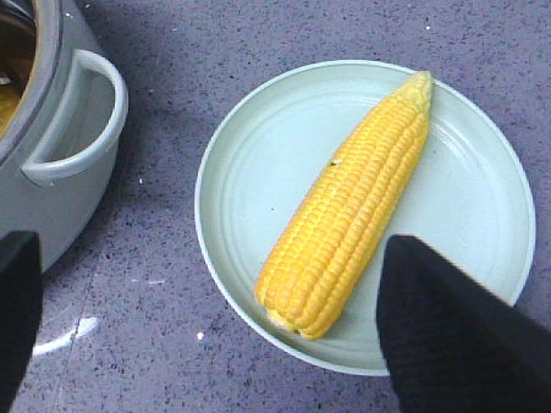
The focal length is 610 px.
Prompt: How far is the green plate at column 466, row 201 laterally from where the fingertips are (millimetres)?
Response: It's 153 millimetres right.

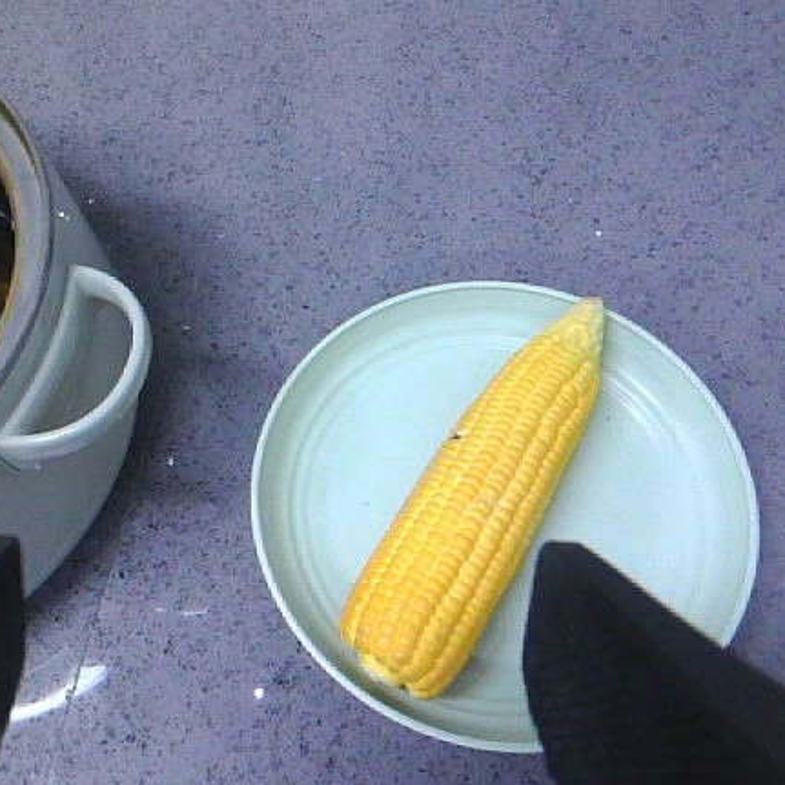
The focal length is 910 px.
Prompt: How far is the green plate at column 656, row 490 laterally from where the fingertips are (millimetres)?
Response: It's 153 millimetres right.

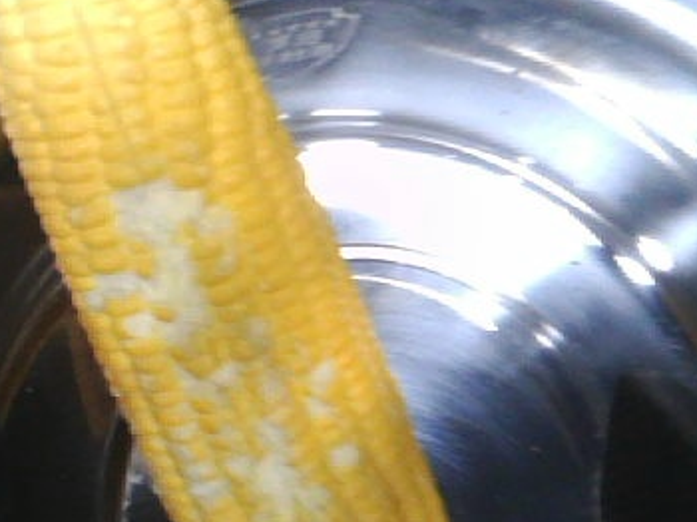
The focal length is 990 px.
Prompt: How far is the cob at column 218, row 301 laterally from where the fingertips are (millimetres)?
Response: It's 14 millimetres left.

